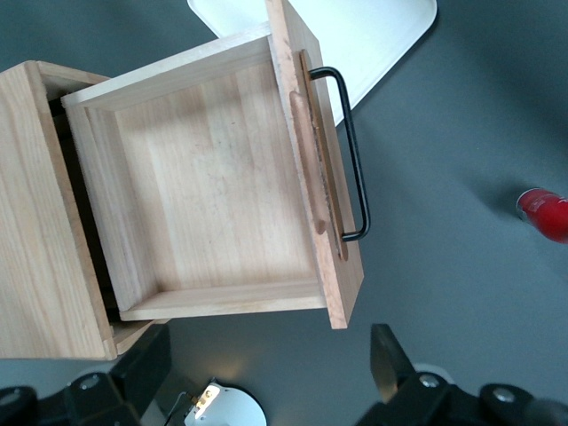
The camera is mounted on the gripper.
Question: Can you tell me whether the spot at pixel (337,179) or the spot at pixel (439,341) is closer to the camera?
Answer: spot at pixel (337,179)

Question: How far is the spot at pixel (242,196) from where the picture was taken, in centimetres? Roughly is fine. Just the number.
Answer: 44

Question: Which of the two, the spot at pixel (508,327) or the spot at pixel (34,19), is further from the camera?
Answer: spot at pixel (34,19)

